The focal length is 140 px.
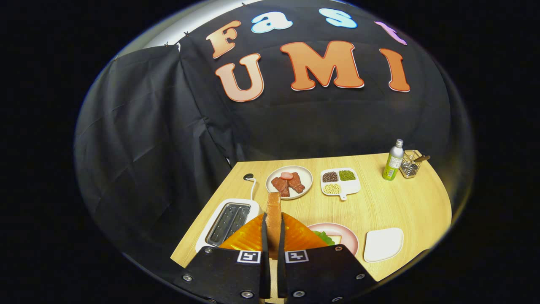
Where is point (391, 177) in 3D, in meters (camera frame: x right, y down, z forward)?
(0.476, 0.091, 0.399)

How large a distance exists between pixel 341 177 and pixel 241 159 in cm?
78.9

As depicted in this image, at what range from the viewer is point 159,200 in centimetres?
55.8

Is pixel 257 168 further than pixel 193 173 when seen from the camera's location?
No

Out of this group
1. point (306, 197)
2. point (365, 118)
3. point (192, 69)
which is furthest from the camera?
point (192, 69)

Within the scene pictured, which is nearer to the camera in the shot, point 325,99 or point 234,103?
point 325,99

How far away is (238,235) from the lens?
0.092 m

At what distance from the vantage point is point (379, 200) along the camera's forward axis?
0.363 metres

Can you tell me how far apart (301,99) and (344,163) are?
1.400ft

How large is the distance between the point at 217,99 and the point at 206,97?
3.25 inches

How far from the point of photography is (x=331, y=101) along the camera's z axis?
23.09 inches

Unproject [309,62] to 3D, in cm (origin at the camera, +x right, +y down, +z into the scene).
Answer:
(17.0, -51.0, 48.2)

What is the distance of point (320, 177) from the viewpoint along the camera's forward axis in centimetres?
56.4

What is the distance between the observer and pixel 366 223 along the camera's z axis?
30.7 centimetres

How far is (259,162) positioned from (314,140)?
34.5 centimetres

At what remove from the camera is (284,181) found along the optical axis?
1.789ft

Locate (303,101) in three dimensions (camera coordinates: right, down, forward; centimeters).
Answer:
(15.4, -32.6, 63.7)

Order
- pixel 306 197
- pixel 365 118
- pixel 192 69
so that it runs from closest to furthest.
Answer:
1. pixel 306 197
2. pixel 365 118
3. pixel 192 69

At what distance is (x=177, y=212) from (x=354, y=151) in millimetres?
1166

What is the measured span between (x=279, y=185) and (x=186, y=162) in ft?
2.103

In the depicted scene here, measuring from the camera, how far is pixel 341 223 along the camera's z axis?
34.1 centimetres

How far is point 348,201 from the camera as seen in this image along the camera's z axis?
410mm

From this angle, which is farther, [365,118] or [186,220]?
[186,220]
